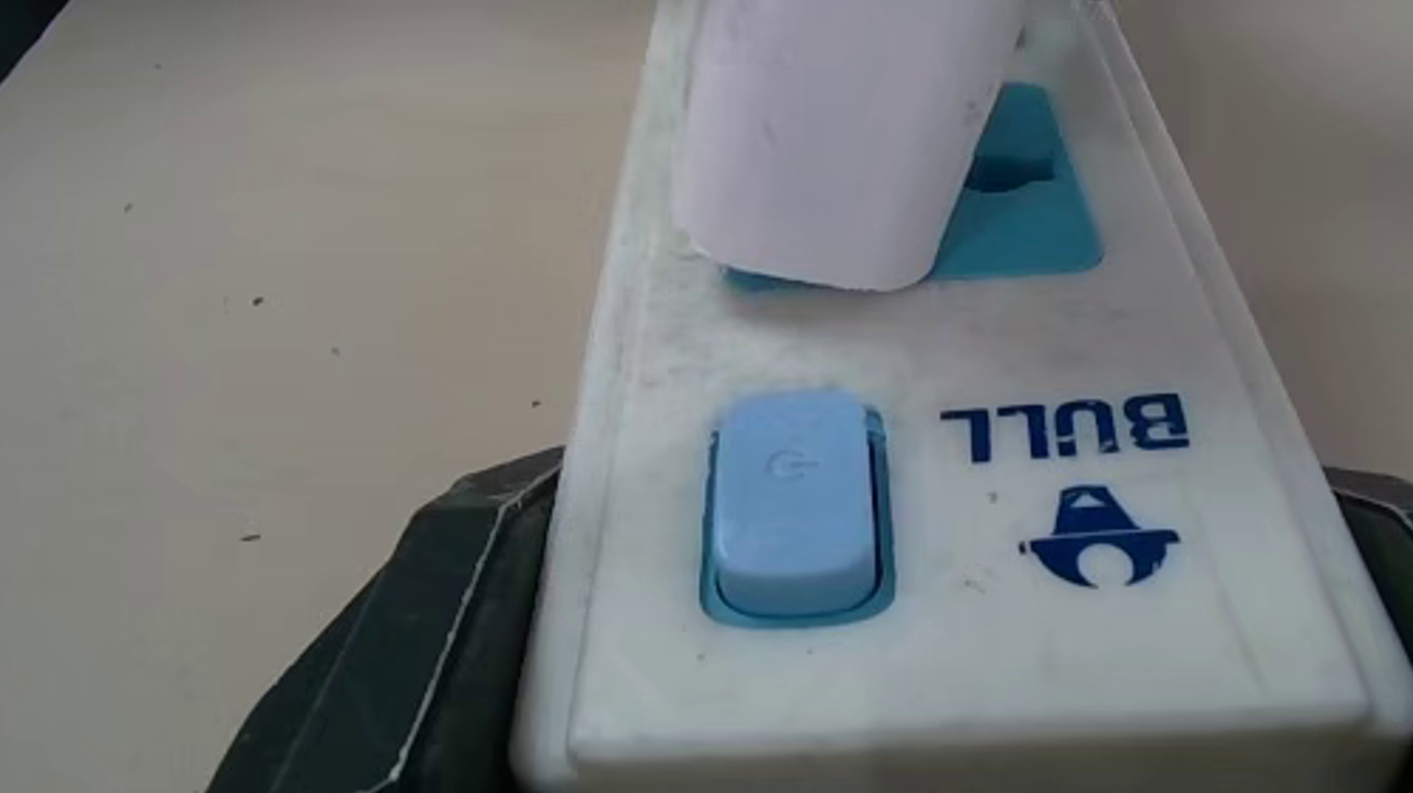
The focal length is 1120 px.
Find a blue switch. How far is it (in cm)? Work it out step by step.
Position in the image: (797, 511)
Endpoints: (709, 508), (882, 508)
Apparent size = 882 - 709 = 173 px
Actual size ~ 1.2 cm
Depth = focal length * actual size / apparent size = 1120 * 1.2 / 173 = 7.8 cm
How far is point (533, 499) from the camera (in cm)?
8.3
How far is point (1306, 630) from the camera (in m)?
0.07
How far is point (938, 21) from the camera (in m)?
0.08
